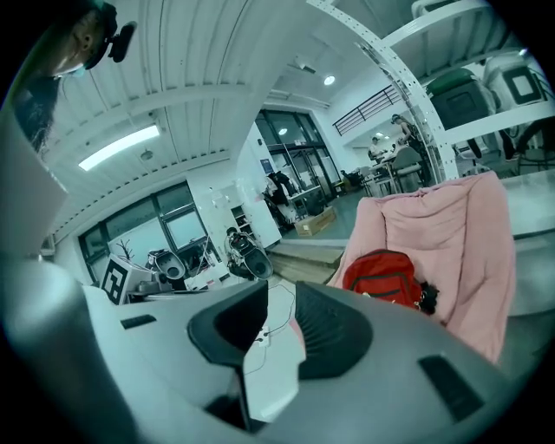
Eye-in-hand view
What's the depth to the backpack at 382,277 in metres? The camera is 0.40 m from the backpack at 382,277.
From the viewpoint of this shot, is pixel 216,137 under 4 m away? Return a boolean. True
Check which of pixel 216,277 and pixel 241,157 is farther from the camera. My answer is pixel 241,157.
